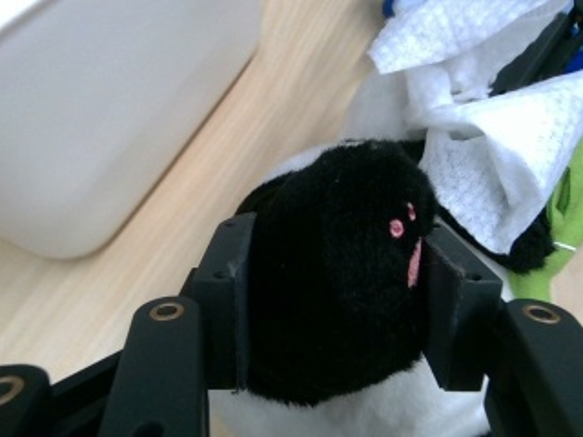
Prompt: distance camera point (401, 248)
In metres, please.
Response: 0.086 metres

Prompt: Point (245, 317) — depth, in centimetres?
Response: 8.4 centimetres

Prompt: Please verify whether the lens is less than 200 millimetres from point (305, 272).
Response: Yes

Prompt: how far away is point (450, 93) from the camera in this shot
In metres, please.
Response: 0.127 metres

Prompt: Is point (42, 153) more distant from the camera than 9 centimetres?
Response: Yes

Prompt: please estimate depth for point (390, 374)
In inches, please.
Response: 3.5 inches

